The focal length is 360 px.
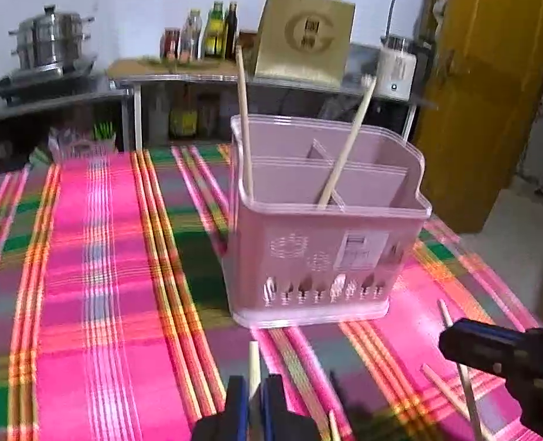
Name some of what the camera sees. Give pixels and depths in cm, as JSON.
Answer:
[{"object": "steel pot", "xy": [50, 37], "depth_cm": 90.5}, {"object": "pink utensil basket", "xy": [325, 254], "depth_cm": 25.6}, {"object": "gold box", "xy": [305, 37], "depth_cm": 105.3}, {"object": "tablecloth", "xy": [23, 330], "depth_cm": 23.3}, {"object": "yellow door", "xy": [492, 65], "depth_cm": 134.4}]

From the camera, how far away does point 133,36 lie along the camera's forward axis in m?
1.266

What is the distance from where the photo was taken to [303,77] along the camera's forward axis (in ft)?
3.756

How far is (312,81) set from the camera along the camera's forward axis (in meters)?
1.160

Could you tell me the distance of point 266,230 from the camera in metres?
0.233

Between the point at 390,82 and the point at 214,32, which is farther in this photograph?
the point at 214,32

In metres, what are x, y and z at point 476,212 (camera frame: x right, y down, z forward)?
(1.206, -0.101, 1.891)

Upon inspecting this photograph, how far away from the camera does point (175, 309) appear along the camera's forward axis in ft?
0.921

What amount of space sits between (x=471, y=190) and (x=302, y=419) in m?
2.007

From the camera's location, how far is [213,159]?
1.788ft

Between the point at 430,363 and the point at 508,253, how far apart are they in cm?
212.6

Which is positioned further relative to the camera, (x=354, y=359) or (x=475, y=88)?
(x=475, y=88)

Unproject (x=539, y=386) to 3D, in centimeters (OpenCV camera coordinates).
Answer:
(10.3, 5.5, 9.6)

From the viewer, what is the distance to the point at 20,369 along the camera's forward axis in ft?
0.668

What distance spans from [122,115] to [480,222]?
2011 mm

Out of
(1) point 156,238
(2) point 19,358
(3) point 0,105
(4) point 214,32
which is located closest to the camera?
(2) point 19,358

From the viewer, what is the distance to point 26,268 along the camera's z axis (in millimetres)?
293

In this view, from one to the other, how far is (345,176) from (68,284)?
10.01 inches
